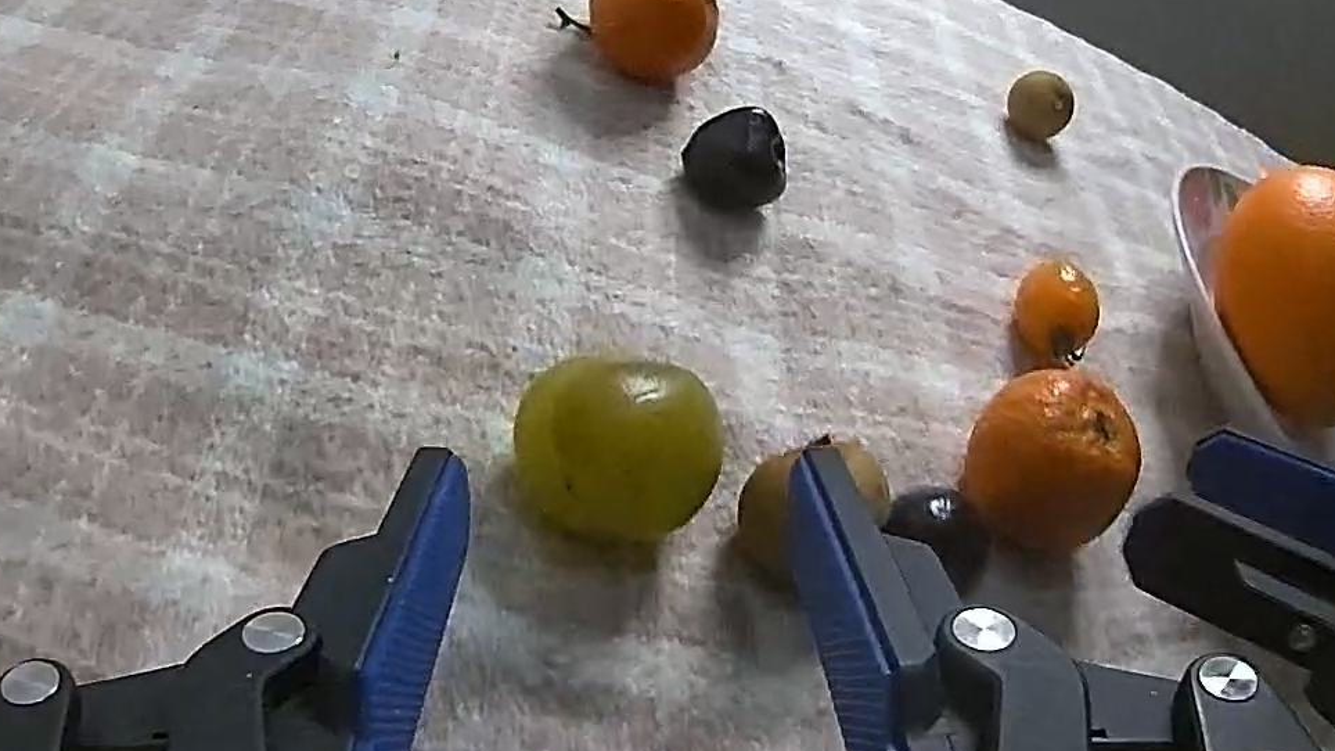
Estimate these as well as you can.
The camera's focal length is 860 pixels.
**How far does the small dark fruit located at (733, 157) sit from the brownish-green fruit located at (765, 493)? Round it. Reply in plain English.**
It comes to 9cm.

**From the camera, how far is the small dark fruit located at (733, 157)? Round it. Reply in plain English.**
It's about 20cm away.

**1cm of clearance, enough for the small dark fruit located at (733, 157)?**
No

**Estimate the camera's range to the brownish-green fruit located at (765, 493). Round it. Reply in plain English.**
Close to 14cm.

